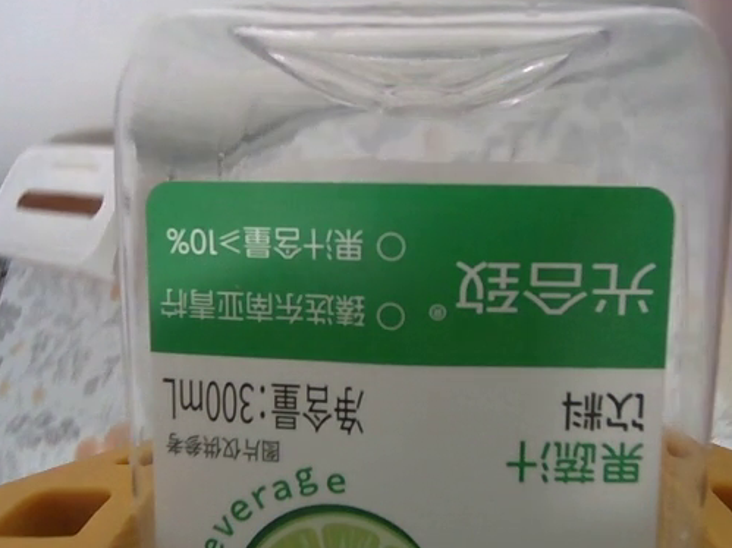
Q1. What depth would a depth sensor at the camera report for pixel x=377, y=443?
A1. 0.058 m

Q2. Now determine: pixel x=78, y=249 or pixel x=423, y=422, which is farther from the camera?
A2. pixel x=78, y=249

Q3. Pixel x=593, y=443: more than 0.088 m from the lens or not? Reply YES or NO.
A3. NO

Q4. How distant is pixel x=377, y=443 from pixel x=698, y=538?
A4. 0.036 m

Q5. Find the distance between pixel x=543, y=487 and the camera.
A5. 0.057 m

